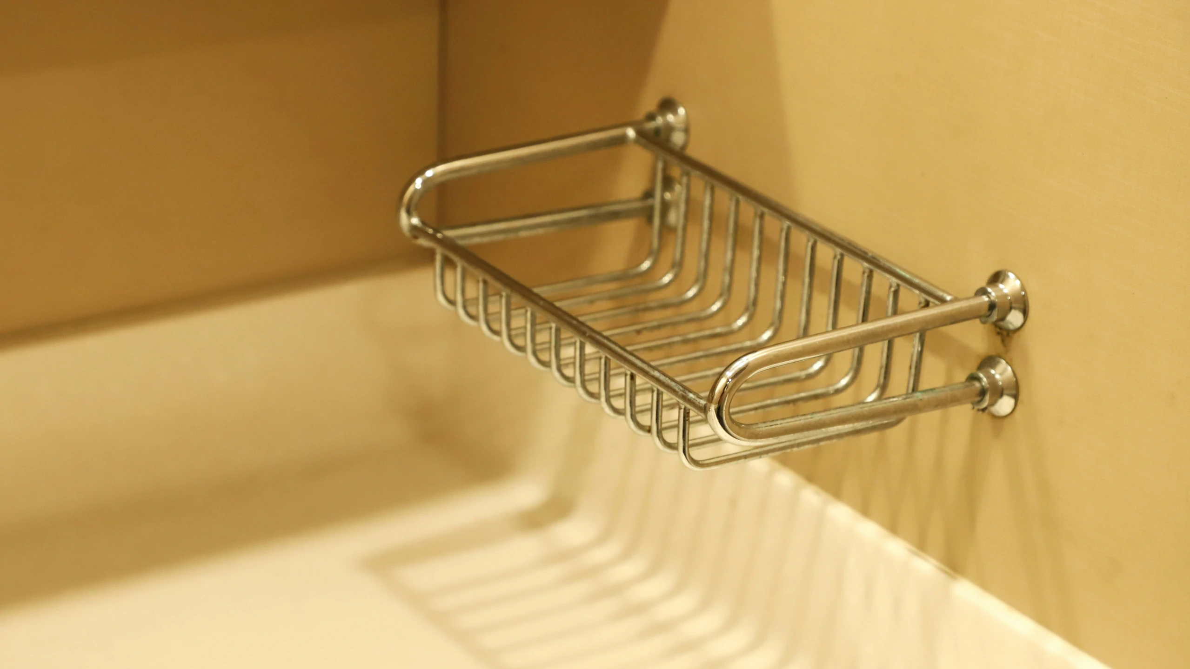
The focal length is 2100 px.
How long is the metal soap basket at 695,327 physically? I need it in mm. Answer: I'd say 160 millimetres.
How far away does the metal soap basket at 695,327 sit from the point where this was shot? I need it in mm. Answer: 569 millimetres or so.
